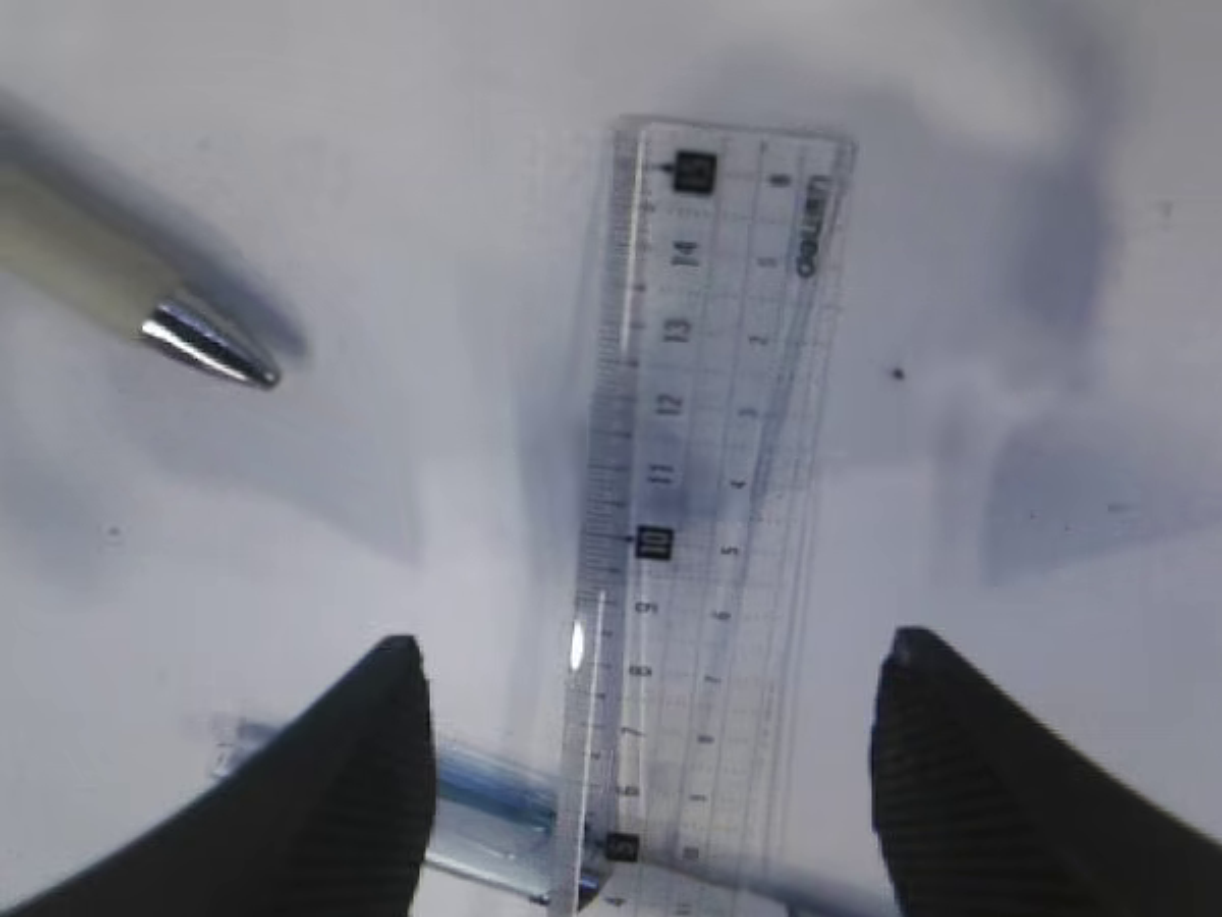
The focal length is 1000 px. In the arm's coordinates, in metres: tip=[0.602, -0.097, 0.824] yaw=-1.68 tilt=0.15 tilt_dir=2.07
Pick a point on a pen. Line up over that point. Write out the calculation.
Pen: pixel (491, 826)
Where the gripper would land: (664, 543)
Offset right in the image: about -0.026 m
Offset up in the image: about -0.047 m
Image right, in the arm's axes = (cos(yaw), sin(yaw)) = (cos(-1.68), sin(-1.68)) = (-0.109, -0.994)
Image up, in the arm's axes = (-sin(yaw), cos(yaw)) = (0.994, -0.109)
Move = offset right * image right + offset up * image up = -0.026 * (-0.109, -0.994) + (-0.047) * (0.994, -0.109) = (-0.044, 0.031) m
Target = tip + move = (0.602, -0.097) + (-0.044, 0.031) = (0.558, -0.066) m
Distance to move = sqrt((-0.044)^2 + 0.031^2) = 0.054 m
Lined up before the move (within 0.02 m)? 0.054 >= 0.02, so no
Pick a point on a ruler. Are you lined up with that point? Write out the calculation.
Ruler: pixel (703, 492)
Where the gripper would land: (664, 543)
Offset right in the image: about 0.005 m
Offset up in the image: about 0.009 m
Image right, in the arm's axes = (cos(yaw), sin(yaw)) = (cos(-1.68), sin(-1.68)) = (-0.109, -0.994)
Image up, in the arm's axes = (-sin(yaw), cos(yaw)) = (0.994, -0.109)
Move = offset right * image right + offset up * image up = 0.005 * (-0.109, -0.994) + 0.009 * (0.994, -0.109) = (0.008, -0.006) m
Target = tip + move = (0.602, -0.097) + (0.008, -0.006) = (0.610, -0.103) m
Distance to move = sqrt(0.008^2 + (-0.006)^2) = 0.010 m
Lined up (within 0.02 m)? 0.010 < 0.02, so yes
